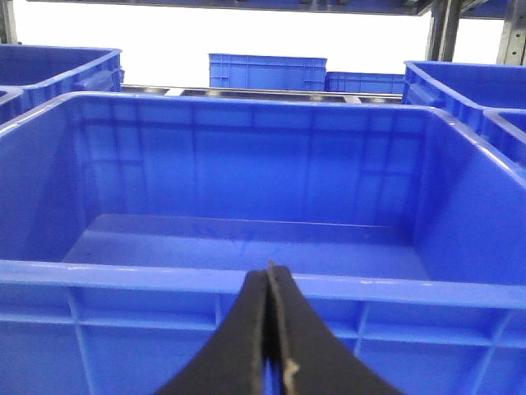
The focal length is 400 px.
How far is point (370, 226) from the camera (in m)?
0.527
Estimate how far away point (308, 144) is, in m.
0.481
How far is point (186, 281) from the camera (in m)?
0.185
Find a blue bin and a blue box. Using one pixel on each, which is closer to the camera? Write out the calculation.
Blue bin: pixel (247, 72), depth ≈ 149.5 cm
Blue box: pixel (358, 82), depth ≈ 180.5 cm
Compare the depths: 149.5 < 180.5
Closer: blue bin
